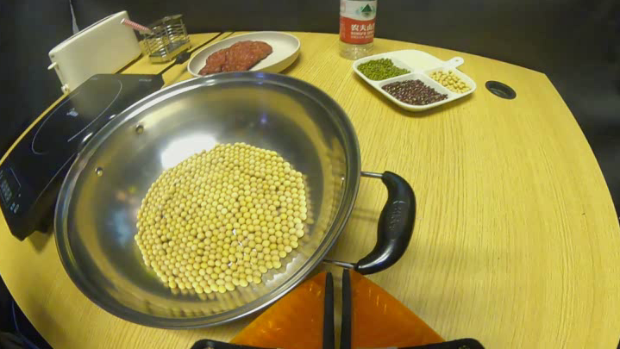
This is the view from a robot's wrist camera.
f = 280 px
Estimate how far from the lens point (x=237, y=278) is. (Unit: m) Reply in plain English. The distance from the camera to point (x=237, y=278) is 0.192 m.
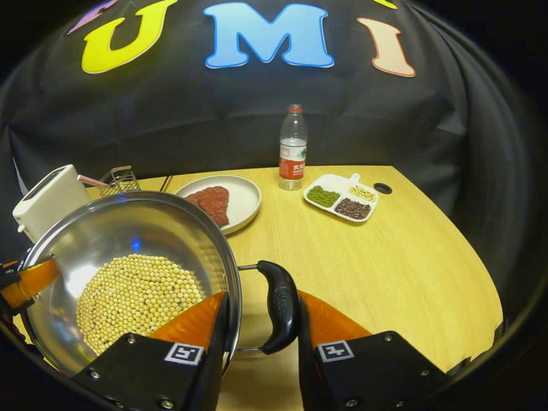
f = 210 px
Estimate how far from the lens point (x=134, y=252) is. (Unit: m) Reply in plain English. The distance from the camera to point (x=134, y=252) is 0.203 m.
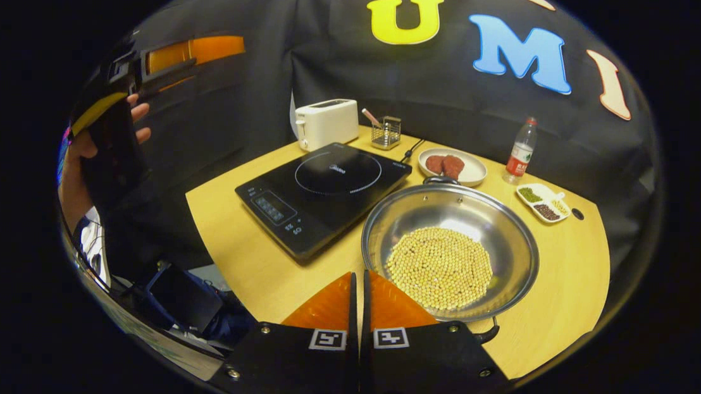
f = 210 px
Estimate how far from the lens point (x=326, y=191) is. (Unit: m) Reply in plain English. The distance from the camera to point (x=326, y=191) is 0.379 m.
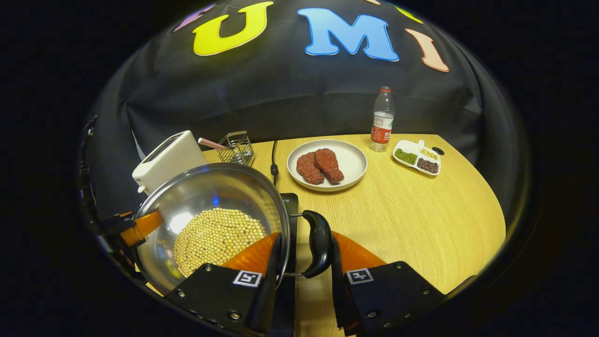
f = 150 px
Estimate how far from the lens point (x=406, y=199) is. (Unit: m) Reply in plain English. The distance from the camera to point (x=406, y=199) is 0.271 m.
